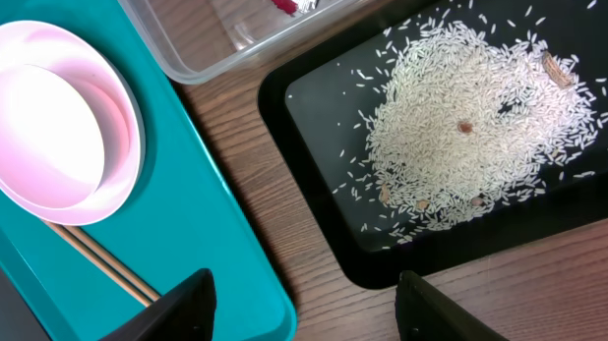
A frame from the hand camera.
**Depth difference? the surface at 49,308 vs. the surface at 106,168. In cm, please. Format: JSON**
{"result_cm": 11.7}

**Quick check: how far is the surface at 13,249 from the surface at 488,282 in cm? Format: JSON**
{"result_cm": 50.5}

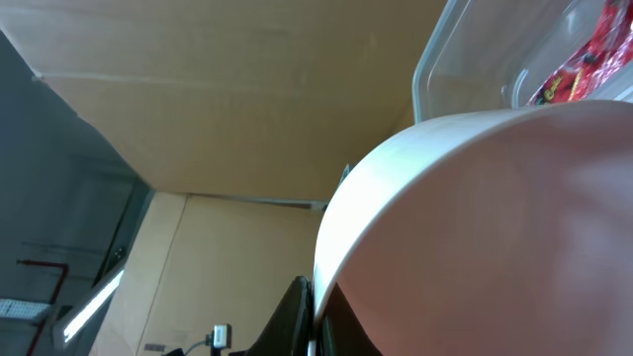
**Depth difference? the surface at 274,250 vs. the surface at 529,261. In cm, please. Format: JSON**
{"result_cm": 94.8}

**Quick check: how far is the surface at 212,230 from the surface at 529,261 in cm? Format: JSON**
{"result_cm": 103.8}

